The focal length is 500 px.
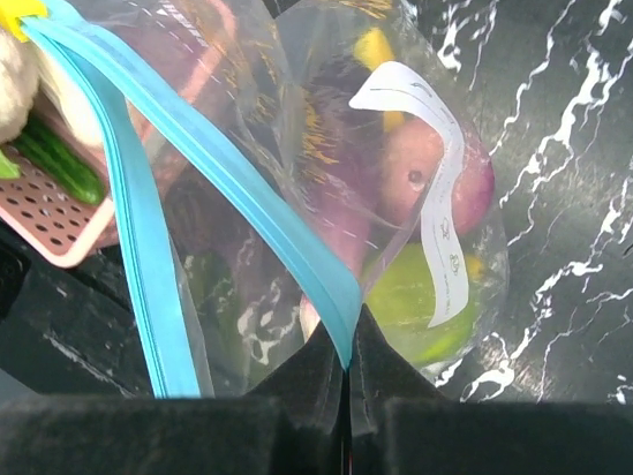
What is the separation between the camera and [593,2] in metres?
0.325

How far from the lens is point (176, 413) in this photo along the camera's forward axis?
0.034 meters

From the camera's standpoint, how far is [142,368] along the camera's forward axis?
1.466 ft

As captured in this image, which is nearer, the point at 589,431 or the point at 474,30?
the point at 589,431

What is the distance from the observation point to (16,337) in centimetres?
47.6

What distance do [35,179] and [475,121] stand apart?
34.2 centimetres

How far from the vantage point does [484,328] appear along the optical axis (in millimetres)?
363

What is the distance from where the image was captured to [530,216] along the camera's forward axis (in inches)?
13.76

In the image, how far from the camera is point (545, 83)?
338 millimetres

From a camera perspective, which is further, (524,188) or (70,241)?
(70,241)

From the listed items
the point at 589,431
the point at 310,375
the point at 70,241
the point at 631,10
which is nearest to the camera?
the point at 589,431

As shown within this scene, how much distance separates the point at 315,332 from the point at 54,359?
0.432 meters

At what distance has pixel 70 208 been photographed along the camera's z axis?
1.336 ft

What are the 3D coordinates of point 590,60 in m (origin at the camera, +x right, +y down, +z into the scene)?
(0.187, -0.121, 0.329)

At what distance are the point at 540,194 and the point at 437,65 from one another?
11.8cm

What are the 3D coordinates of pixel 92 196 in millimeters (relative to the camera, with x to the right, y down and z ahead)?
(-173, -32, 402)

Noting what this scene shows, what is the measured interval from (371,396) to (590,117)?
12.95 inches
